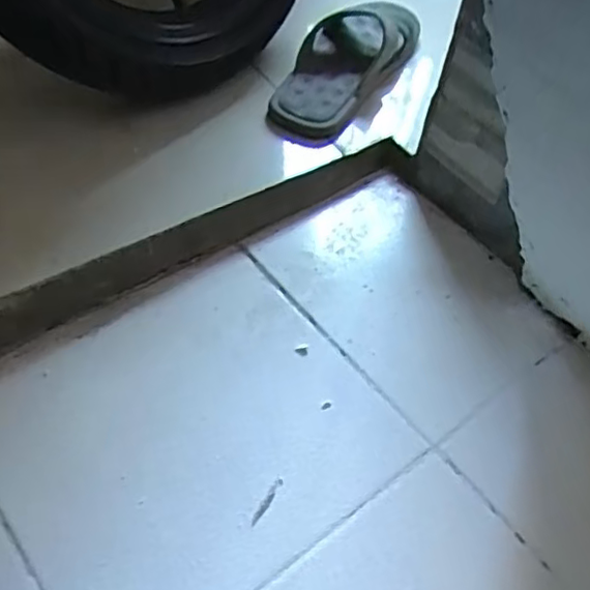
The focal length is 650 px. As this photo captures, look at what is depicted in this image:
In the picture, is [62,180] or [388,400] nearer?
[388,400]

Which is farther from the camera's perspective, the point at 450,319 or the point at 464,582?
the point at 450,319

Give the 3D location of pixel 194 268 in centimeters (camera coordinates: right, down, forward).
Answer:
(-10.0, -2.6, 64.8)

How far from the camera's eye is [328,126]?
728mm

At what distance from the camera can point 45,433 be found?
53.9 cm

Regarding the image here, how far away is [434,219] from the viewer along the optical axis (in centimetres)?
70.1

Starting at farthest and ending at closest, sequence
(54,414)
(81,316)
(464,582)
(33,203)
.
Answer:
(33,203) > (81,316) > (54,414) > (464,582)

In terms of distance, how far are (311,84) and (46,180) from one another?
0.313 metres

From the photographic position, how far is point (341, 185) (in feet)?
2.368

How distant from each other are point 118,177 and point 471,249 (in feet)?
1.227

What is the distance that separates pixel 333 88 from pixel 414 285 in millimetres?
275

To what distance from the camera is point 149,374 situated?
567mm

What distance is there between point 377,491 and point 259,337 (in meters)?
0.175

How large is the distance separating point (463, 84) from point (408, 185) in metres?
0.142

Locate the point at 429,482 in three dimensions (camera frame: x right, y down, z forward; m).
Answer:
(0.109, 0.153, 0.527)

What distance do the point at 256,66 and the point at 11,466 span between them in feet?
1.626

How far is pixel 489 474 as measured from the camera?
534 millimetres

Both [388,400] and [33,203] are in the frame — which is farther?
[33,203]

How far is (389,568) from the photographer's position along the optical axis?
48.3 centimetres

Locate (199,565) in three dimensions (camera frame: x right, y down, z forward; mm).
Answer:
(-70, 200, 485)

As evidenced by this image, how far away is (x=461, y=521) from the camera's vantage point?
20.00 inches

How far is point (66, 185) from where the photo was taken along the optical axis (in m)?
0.667

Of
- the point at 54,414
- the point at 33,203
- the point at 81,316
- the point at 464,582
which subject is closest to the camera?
the point at 464,582
